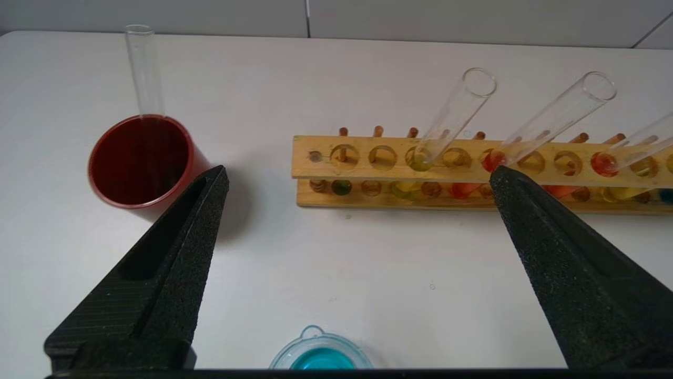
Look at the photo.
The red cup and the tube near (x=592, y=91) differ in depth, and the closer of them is the tube.
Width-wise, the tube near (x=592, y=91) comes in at 0.019 metres.
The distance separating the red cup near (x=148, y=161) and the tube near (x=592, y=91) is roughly 0.346 metres.
